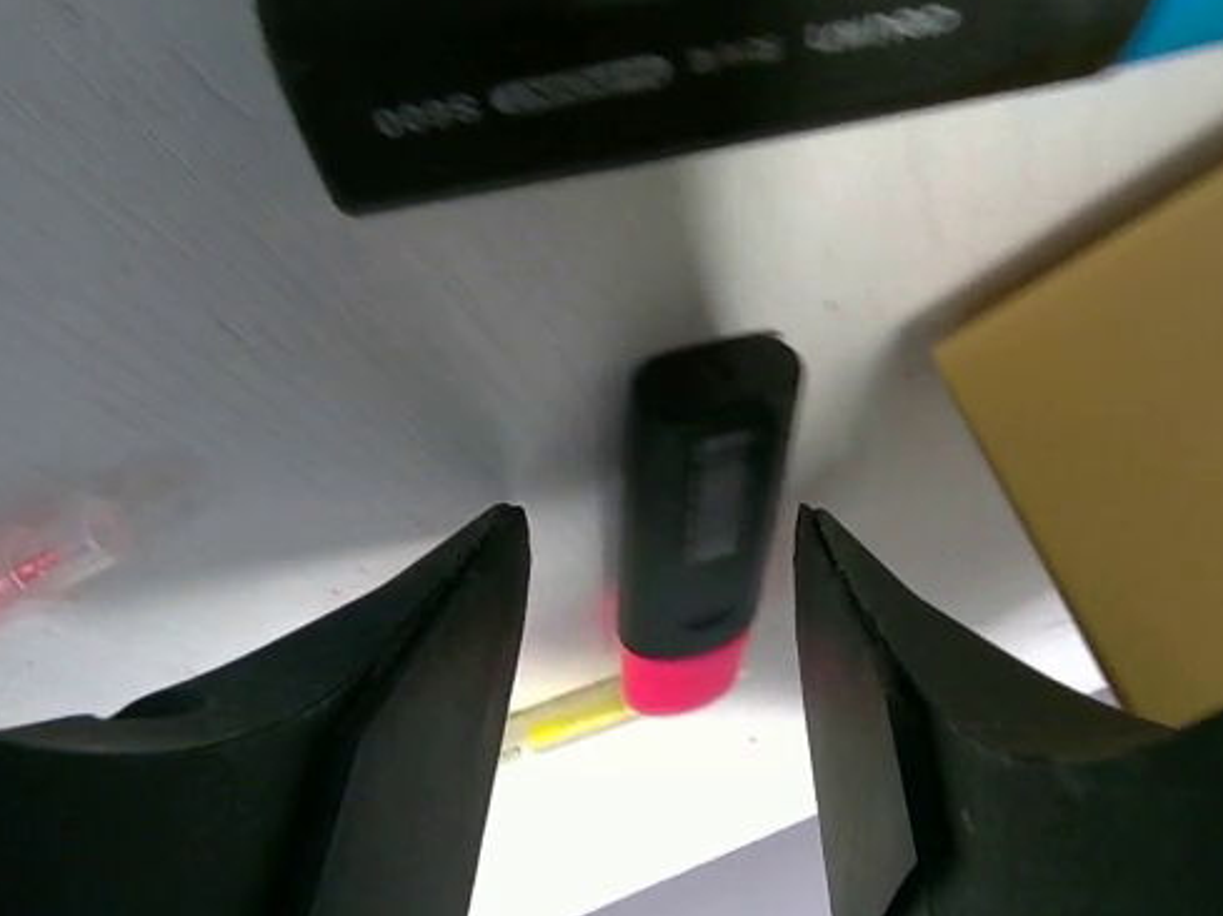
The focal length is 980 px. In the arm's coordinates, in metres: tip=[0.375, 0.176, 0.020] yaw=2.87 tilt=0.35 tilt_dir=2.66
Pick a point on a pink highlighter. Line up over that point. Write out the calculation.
Pink highlighter: pixel (709, 406)
Spot straight below the gripper: (659, 524)
Gap right in the image: about 0.007 m
Gap up in the image: about 0.028 m
Image right, in the arm's axes = (cos(yaw), sin(yaw)) = (cos(2.87), sin(2.87)) = (-0.963, 0.268)
Image up, in the arm's axes = (-sin(yaw), cos(yaw)) = (-0.268, -0.963)
Move = gap right * image right + gap up * image up = 0.007 * (-0.963, 0.268) + 0.028 * (-0.268, -0.963) = (-0.014, -0.025) m
Goal = tip + move = (0.375, 0.176) + (-0.014, -0.025) = (0.361, 0.151) m
Distance to move = sqrt((-0.014)^2 + (-0.025)^2) = 0.029 m
Lined up before the move (within 0.02 m)? 0.029 >= 0.02, so no
